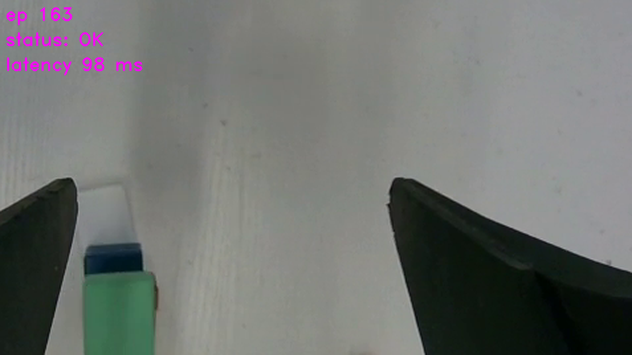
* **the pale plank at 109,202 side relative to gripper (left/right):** left
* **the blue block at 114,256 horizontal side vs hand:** left
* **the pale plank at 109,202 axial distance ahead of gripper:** 70 mm
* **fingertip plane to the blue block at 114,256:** 33 mm
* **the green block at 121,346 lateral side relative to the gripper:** left
